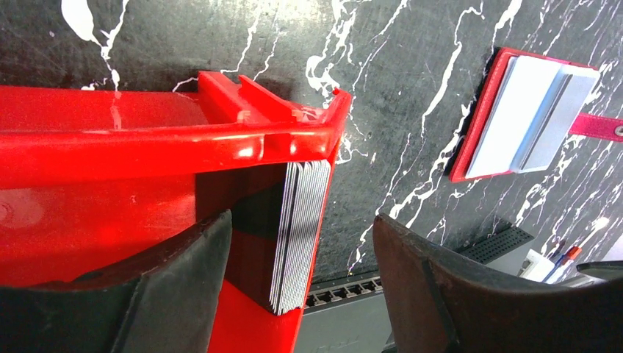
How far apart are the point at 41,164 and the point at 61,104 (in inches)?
2.31

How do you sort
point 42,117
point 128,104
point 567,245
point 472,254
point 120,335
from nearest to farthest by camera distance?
point 120,335 → point 42,117 → point 128,104 → point 472,254 → point 567,245

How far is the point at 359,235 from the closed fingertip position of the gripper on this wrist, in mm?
108

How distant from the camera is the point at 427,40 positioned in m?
0.187

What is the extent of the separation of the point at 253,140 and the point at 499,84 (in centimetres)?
22.1

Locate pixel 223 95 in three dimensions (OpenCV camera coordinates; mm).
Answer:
(-29, -30, 114)

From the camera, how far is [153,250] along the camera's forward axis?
95mm

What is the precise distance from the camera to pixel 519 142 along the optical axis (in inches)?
10.51

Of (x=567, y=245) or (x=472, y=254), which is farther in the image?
(x=567, y=245)

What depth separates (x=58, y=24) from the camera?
109mm

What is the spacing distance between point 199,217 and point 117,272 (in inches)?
3.37

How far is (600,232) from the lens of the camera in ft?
1.925

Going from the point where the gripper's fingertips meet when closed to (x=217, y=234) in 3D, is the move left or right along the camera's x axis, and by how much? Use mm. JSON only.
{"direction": "left", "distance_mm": 32}

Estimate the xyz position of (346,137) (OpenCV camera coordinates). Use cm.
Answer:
(2.5, -2.5, 19.3)

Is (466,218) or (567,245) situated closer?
(466,218)

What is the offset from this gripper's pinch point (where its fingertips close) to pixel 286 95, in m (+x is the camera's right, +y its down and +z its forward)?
(-0.008, -0.060, 0.012)

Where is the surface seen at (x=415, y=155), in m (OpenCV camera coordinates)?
(0.080, -0.018, 0.231)

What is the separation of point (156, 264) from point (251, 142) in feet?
0.134

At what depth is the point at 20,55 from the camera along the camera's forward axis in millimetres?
108

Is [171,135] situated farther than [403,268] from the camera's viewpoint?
No

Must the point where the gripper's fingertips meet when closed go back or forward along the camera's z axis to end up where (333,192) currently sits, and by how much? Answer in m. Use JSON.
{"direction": "forward", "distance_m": 0.060}

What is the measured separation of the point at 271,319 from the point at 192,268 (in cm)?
6.2

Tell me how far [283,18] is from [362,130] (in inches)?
3.22

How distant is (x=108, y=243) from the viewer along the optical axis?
0.148 meters

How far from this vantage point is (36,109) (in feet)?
0.327

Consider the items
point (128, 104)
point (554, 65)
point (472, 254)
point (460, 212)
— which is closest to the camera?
point (128, 104)

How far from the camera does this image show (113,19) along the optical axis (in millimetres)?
115
